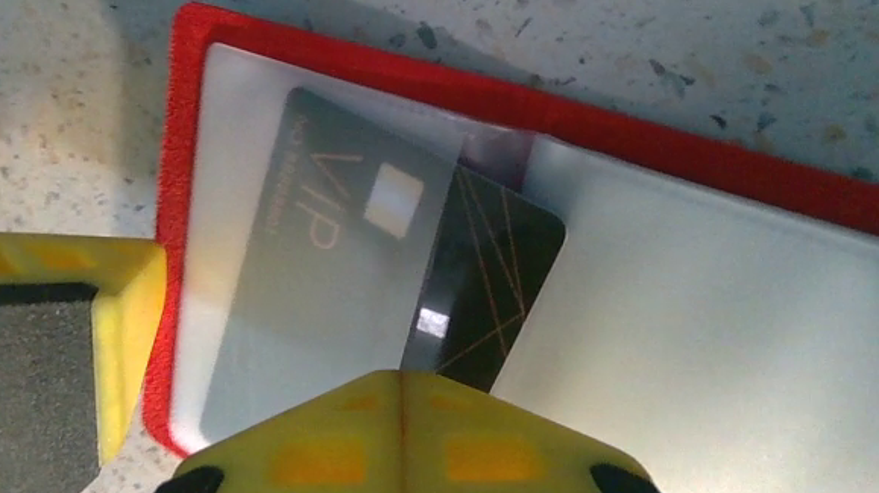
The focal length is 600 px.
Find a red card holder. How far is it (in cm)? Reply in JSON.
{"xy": [184, 193], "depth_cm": 13.0}
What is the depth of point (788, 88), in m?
0.078
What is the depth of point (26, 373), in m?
0.083
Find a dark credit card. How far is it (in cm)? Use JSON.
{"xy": [503, 252], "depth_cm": 9.5}
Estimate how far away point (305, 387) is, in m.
0.122
